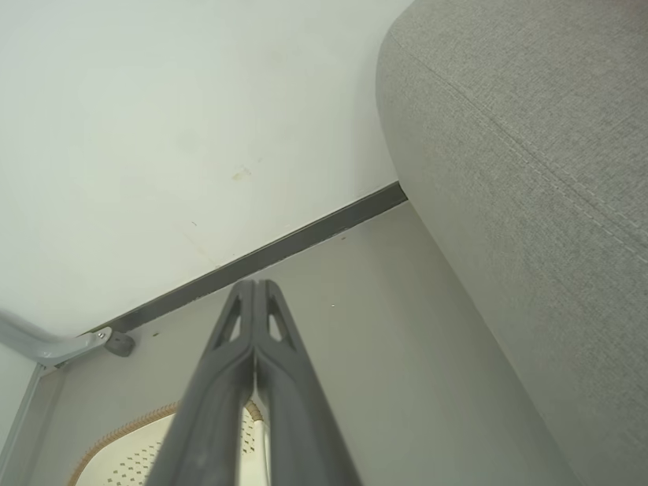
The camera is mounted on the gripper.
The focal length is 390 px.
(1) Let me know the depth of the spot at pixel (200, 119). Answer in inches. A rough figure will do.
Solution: Maybe 22 inches.
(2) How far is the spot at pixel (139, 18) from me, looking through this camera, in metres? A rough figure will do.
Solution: 0.47 metres.
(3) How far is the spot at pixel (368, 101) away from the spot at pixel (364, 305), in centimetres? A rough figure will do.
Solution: They're about 31 centimetres apart.
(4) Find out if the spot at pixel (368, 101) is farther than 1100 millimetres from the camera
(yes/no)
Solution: No
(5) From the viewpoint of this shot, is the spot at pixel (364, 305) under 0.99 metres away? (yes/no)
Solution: Yes
